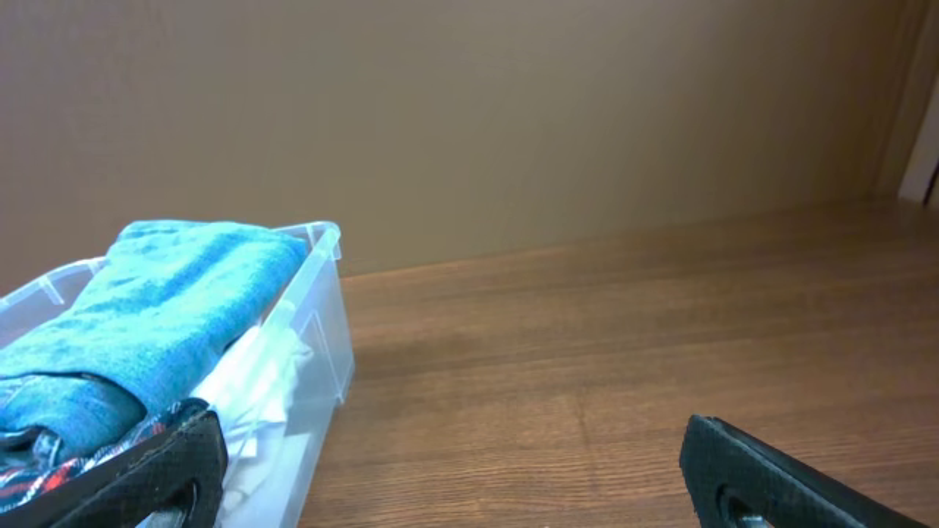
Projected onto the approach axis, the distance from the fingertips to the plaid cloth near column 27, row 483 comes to 0.081 m.
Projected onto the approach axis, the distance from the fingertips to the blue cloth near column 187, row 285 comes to 0.245 m.
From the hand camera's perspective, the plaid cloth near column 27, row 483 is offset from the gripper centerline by 0.110 m down.
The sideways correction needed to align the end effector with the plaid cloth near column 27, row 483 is 0.200 m left.
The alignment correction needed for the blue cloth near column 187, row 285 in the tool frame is 0.212 m left and 0.093 m down.
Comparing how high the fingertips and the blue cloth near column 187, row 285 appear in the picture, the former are lower.
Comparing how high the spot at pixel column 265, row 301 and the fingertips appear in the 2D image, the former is higher.
